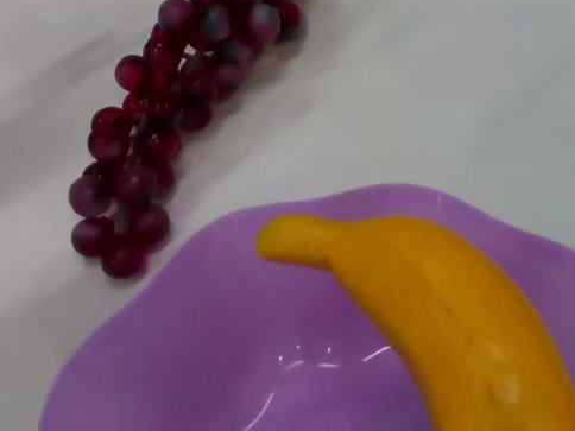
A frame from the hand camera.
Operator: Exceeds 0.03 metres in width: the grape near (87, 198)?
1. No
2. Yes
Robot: 1
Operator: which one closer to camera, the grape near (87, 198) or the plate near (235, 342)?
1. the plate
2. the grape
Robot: 1
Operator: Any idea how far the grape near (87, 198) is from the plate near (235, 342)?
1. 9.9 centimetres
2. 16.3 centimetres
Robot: 1
